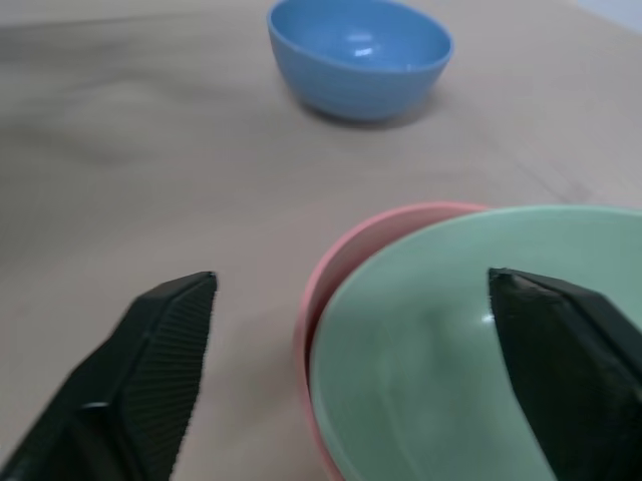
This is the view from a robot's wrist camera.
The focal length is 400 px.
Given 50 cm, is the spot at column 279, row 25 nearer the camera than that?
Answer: Yes
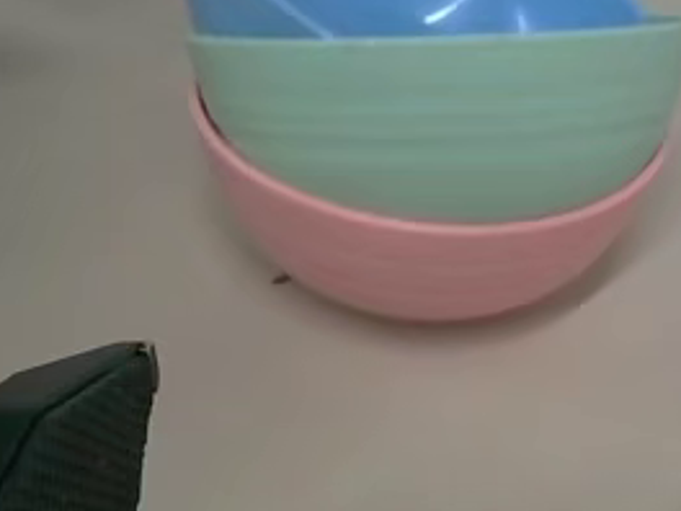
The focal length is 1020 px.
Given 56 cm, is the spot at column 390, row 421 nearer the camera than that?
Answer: Yes
